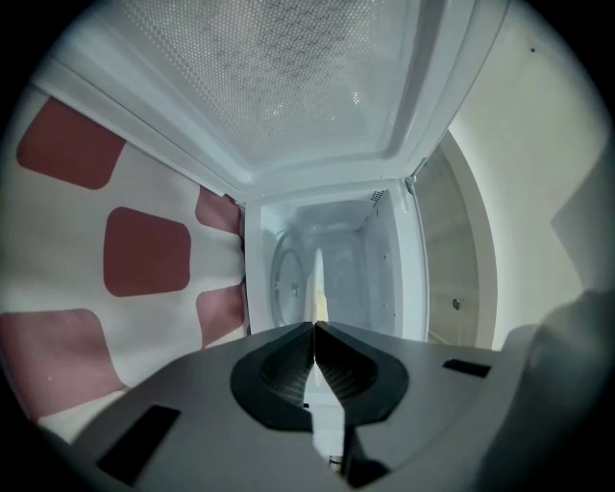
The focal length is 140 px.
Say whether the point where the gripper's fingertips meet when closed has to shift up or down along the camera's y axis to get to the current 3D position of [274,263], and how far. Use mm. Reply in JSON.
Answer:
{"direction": "up", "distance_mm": 34}

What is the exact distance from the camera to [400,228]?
0.518ft

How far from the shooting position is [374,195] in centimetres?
18.3

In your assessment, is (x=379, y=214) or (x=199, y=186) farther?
(x=379, y=214)

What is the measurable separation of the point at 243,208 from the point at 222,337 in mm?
181

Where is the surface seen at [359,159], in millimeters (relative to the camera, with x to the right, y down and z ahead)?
(49, -88, 124)

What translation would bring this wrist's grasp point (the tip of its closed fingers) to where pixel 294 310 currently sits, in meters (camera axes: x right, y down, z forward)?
(-0.038, 0.068, 0.167)

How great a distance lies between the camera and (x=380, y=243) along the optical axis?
0.282 m

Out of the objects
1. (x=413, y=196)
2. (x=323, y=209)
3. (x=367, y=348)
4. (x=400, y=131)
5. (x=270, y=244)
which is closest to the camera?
(x=367, y=348)

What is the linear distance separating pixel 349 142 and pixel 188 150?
138 millimetres

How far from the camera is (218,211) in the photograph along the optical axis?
167 mm

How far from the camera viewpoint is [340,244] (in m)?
0.424

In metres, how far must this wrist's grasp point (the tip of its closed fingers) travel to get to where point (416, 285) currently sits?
0.125

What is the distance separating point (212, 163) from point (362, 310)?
45.6cm

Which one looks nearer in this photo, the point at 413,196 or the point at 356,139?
the point at 356,139

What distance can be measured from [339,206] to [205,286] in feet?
0.806

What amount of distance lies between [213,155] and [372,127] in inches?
5.33

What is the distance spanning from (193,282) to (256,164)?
14.0cm

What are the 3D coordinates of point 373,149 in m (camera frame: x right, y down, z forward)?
(0.059, -0.094, 0.113)

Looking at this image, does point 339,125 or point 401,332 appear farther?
point 401,332

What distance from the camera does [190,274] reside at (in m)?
0.125

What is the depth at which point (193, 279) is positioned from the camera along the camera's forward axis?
0.418 ft

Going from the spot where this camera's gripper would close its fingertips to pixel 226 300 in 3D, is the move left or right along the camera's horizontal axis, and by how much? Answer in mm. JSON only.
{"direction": "left", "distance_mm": 117}

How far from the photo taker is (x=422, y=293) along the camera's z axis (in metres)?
0.145

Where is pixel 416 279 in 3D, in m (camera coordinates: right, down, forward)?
(0.127, 0.034, 0.148)

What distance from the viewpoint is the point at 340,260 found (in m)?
0.423

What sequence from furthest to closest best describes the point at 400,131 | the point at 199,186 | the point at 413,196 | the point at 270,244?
the point at 270,244 > the point at 413,196 > the point at 199,186 > the point at 400,131
